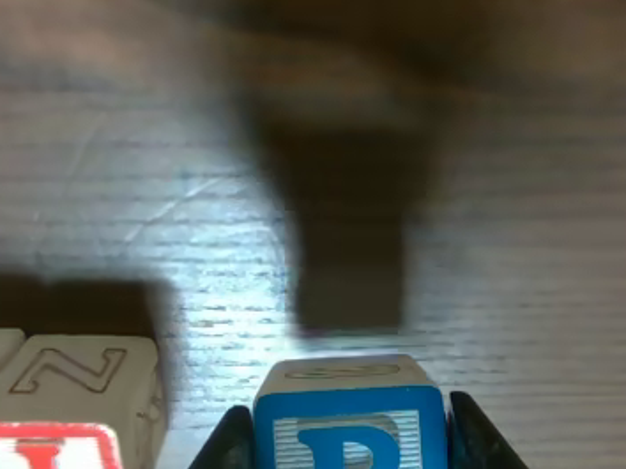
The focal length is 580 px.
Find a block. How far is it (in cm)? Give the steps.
Location: (351, 438)
Opposite edges: (256, 466), (445, 458)
Apparent size = √((445 − 256)² + (466 − 458)²) = 189 px
True size ≈ 2.8 cm
Depth = focal length × true size / apparent size = 580 × 2.8 / 189 = 8.6 cm
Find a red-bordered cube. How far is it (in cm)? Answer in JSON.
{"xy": [45, 466], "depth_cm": 11.0}
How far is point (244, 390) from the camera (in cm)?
14.0
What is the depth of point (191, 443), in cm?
14.6
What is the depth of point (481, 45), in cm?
11.0
